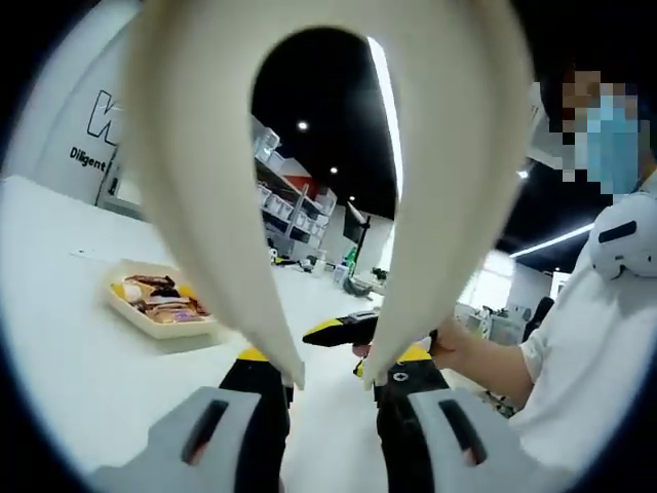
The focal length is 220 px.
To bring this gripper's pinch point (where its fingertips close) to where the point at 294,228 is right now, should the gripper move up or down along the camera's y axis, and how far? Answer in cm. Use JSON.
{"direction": "up", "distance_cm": 38.1}

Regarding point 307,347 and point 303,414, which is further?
point 307,347

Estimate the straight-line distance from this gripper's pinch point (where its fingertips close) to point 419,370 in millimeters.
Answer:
64

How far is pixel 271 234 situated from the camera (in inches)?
151.48

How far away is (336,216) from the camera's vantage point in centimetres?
524.7

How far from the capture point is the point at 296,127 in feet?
10.955

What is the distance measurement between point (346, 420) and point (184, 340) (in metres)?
0.209

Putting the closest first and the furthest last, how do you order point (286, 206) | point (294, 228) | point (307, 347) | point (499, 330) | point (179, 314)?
point (179, 314)
point (307, 347)
point (499, 330)
point (286, 206)
point (294, 228)

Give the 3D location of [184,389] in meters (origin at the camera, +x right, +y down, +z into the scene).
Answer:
(-0.133, 0.128, 0.126)

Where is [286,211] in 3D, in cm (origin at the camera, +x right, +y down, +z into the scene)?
(-78.0, -58.9, 356.8)

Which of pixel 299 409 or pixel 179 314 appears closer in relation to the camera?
pixel 299 409

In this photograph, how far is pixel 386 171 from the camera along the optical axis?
4096 mm

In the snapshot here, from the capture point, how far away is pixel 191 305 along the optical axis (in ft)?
0.846

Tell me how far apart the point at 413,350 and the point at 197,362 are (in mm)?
220

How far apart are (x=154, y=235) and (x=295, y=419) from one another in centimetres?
78.3

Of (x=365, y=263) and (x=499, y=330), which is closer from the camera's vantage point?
(x=499, y=330)

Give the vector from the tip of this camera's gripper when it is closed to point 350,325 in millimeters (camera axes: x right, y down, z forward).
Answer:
(22, 36, 102)

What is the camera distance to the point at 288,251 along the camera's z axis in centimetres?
354.9

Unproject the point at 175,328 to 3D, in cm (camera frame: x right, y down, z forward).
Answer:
(-17.5, 9.1, 18.0)

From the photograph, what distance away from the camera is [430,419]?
4.2cm

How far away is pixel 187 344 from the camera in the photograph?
196mm

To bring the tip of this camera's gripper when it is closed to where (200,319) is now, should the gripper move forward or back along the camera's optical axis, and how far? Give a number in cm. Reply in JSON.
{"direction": "forward", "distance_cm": 11.3}

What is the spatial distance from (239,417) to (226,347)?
240 millimetres

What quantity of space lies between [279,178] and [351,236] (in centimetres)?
161.2

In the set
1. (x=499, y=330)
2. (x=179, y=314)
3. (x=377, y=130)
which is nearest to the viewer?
(x=179, y=314)

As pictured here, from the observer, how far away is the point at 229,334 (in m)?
0.274

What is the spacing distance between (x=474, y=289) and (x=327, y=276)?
15.559 feet
